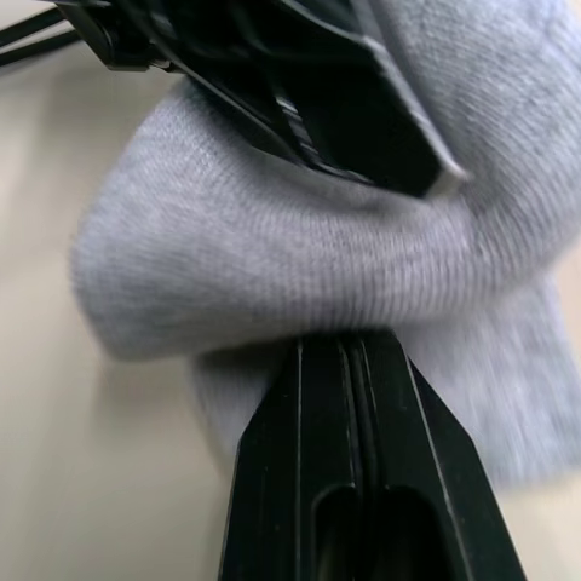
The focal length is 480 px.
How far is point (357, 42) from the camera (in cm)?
6.3
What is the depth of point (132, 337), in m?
0.07
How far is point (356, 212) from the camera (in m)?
0.08
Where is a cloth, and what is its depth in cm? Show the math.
Pixel: (219, 251)
Edge pixels: (104, 187), (566, 248)
Apparent size = √((566 − 104)² + (248 − 187)²) = 466 px
Actual size ≈ 7.4 cm
Distance = focal length × actual size / apparent size = 480 × 7.4 / 466 = 7.6 cm
